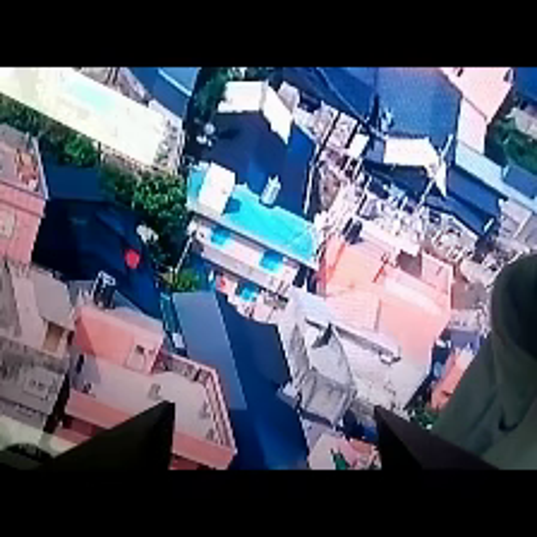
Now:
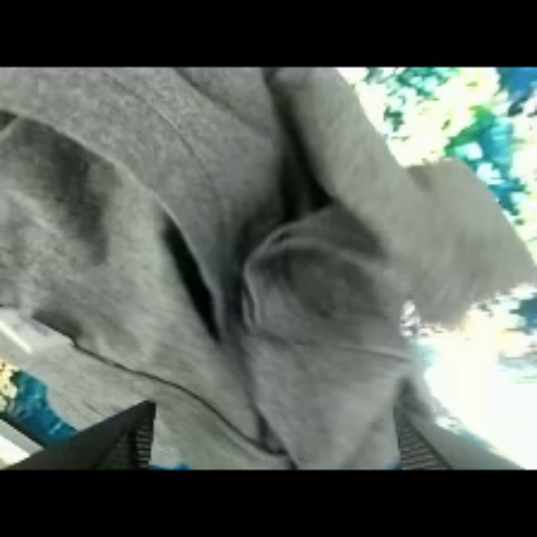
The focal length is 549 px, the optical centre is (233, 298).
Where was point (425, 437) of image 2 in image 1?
on the gripper
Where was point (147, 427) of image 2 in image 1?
on the gripper
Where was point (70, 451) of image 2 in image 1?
on the gripper
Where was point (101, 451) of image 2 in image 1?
on the gripper
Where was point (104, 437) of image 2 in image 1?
on the gripper
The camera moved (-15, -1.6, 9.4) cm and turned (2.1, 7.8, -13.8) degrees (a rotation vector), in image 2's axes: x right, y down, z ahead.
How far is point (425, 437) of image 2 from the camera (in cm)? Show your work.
In image 1: it moves with the camera, so can't triangulate
Depth ≈ 14.5 cm
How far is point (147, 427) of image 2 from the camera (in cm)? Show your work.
In image 1: it moves with the camera, so can't triangulate
Depth ≈ 14.7 cm
